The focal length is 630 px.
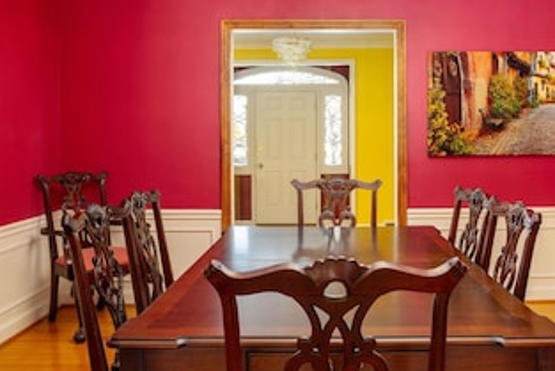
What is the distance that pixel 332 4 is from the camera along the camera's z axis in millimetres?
4664

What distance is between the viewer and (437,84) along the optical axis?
184 inches

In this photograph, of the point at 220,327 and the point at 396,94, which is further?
the point at 396,94

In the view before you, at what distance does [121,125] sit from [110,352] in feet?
5.72

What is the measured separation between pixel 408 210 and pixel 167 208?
1831mm

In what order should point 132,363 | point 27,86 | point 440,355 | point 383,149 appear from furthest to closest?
1. point 383,149
2. point 27,86
3. point 132,363
4. point 440,355

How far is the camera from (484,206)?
2.80 metres

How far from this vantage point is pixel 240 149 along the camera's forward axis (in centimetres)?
879

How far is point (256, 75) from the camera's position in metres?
8.59

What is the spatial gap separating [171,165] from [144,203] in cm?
201

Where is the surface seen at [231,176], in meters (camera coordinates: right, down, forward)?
(-0.35, -0.08, 4.93)

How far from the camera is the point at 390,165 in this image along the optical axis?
326 inches

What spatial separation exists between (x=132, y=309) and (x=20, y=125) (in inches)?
62.0

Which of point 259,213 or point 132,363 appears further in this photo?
point 259,213

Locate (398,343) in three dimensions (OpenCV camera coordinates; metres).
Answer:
(0.32, 0.42, 1.72)

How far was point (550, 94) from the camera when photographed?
15.3ft

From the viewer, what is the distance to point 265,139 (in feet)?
28.5

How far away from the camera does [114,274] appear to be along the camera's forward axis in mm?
2324

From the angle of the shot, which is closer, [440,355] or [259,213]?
[440,355]

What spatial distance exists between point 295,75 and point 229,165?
4.02m

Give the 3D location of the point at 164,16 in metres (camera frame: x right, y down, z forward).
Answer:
(-0.86, -1.28, 4.74)

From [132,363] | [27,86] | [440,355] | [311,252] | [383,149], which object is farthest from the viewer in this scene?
[383,149]

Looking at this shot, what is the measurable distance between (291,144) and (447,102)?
409 centimetres
